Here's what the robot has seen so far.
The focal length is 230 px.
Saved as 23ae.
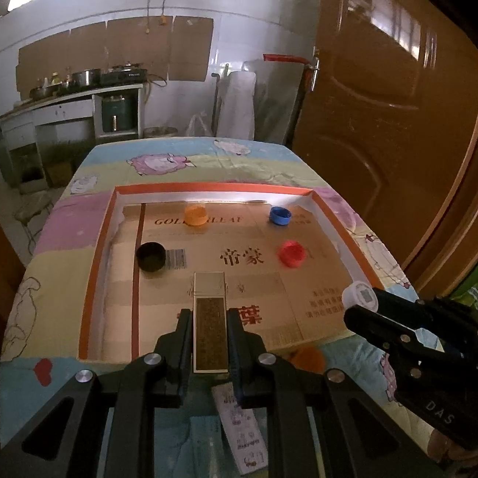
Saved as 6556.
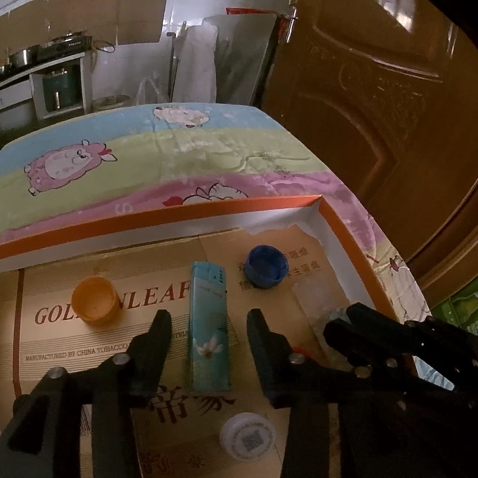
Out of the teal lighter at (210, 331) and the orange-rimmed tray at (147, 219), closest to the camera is the teal lighter.
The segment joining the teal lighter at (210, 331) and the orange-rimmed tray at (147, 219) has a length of 82 mm.
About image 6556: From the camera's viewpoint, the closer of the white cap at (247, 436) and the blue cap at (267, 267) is the white cap.
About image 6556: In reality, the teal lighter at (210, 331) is 22 mm wide.
